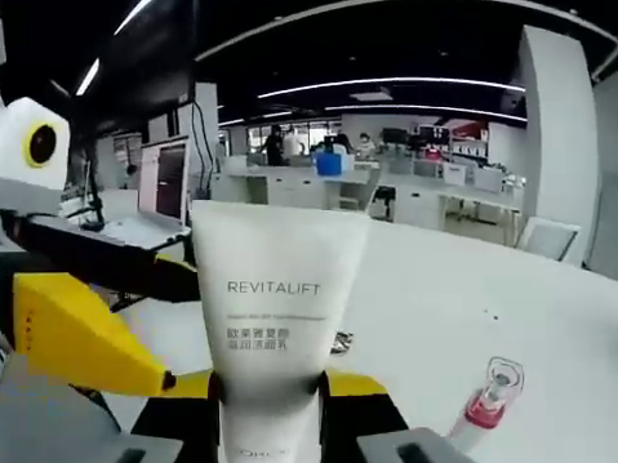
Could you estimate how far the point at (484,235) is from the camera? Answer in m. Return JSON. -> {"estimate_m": 3.351}
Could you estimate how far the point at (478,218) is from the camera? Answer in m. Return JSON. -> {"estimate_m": 4.155}
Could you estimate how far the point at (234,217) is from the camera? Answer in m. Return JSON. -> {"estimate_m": 0.082}
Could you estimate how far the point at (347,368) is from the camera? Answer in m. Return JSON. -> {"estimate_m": 0.389}
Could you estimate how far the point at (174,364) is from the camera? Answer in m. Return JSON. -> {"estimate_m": 0.372}
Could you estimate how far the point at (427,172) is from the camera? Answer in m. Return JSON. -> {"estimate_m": 4.025}
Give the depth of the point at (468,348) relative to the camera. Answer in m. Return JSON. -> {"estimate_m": 0.406}
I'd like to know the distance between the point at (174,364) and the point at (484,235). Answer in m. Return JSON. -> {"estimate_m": 4.082}
